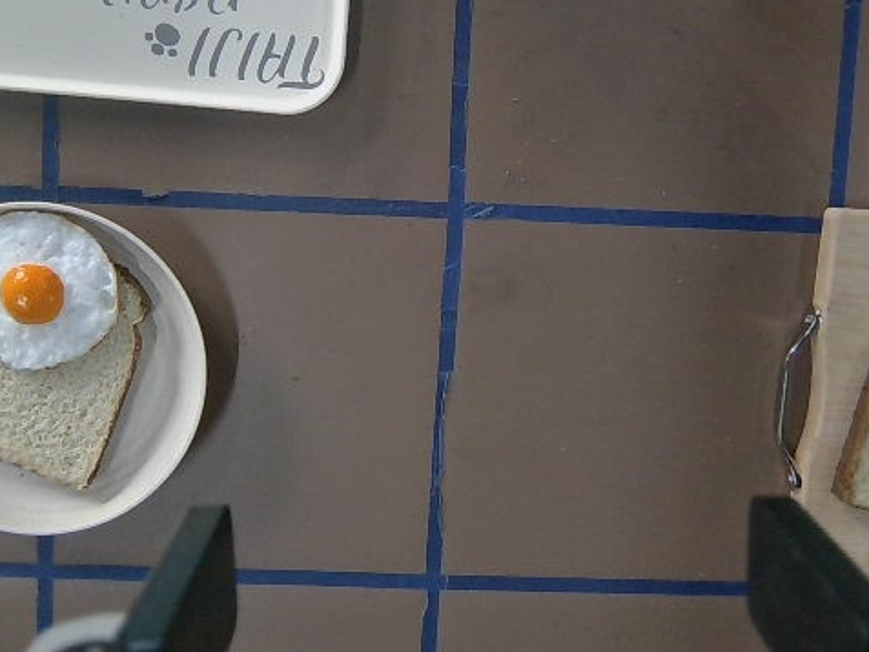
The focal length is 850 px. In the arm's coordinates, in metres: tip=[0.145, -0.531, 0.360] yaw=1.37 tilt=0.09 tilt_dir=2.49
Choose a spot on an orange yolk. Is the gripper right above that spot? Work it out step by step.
Orange yolk: at (31, 286)
Spot straight below the gripper: (422, 291)
Gap right in the picture ≈ -0.220 m
Gap up in the picture ≈ 0.013 m
Picture right, in the arm's axes = (cos(yaw), sin(yaw)) = (cos(1.37), sin(1.37)) = (0.199, 0.980)
Picture up, in the arm's axes = (-sin(yaw), cos(yaw)) = (-0.980, 0.199)
Move = gap right * picture right + gap up * picture up = -0.220 * (0.199, 0.980) + 0.013 * (-0.980, 0.199) = (-0.057, -0.213) m
Target = tip + move = (0.145, -0.531) + (-0.057, -0.213) = (0.088, -0.744) m
Distance to move = sqrt((-0.057)^2 + (-0.213)^2) = 0.220 m
Lined up (within 0.02 m)? 0.220 >= 0.02, so no
